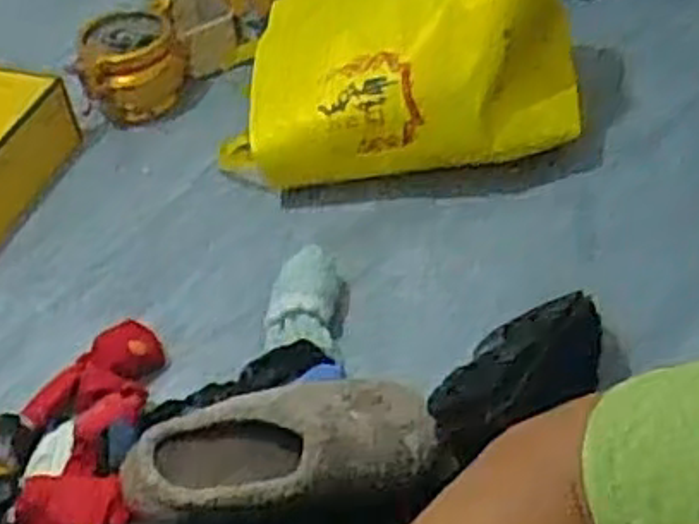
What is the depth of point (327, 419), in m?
0.857
